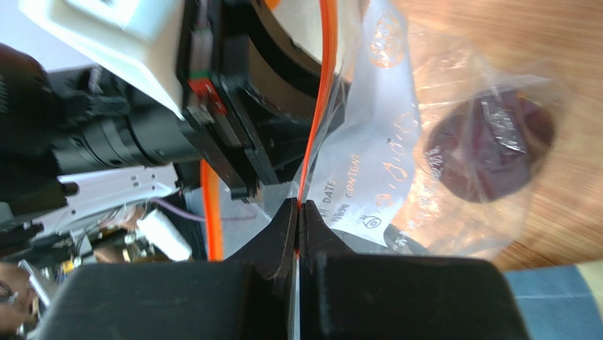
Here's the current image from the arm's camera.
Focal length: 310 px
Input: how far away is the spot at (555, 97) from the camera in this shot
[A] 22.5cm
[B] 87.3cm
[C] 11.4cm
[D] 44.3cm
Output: A
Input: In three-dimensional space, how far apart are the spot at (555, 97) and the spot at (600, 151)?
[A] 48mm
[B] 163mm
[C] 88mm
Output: A
